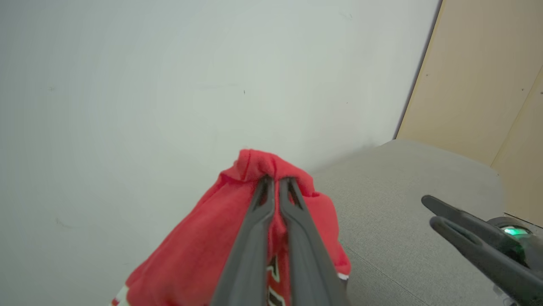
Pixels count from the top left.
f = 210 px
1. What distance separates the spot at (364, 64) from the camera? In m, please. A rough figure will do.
About 0.88 m.
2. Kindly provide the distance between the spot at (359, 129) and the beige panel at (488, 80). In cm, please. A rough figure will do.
Best guess: 86 cm.
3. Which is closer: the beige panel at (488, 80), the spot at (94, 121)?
Should be the spot at (94, 121).
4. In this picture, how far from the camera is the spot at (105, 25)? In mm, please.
The spot at (105, 25) sits about 310 mm away.
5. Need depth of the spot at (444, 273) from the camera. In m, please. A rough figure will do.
About 0.39 m from the camera.
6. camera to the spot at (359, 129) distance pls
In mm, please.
The depth is 1107 mm.
